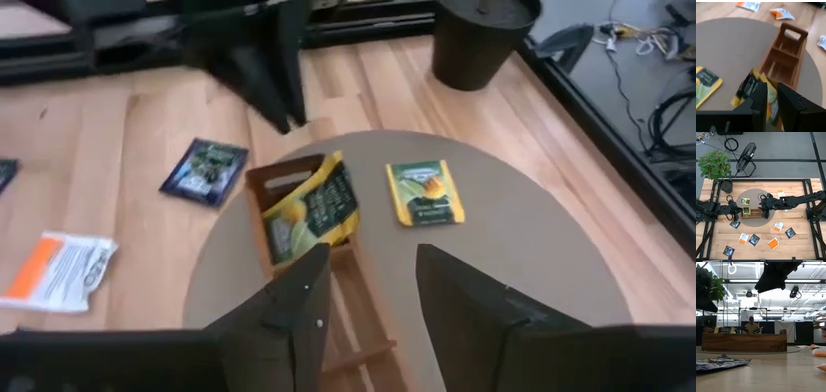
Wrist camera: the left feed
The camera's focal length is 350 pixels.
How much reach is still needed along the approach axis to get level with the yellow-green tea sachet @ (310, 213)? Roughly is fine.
0.17 metres
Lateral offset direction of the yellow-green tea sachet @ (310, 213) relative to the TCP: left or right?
left
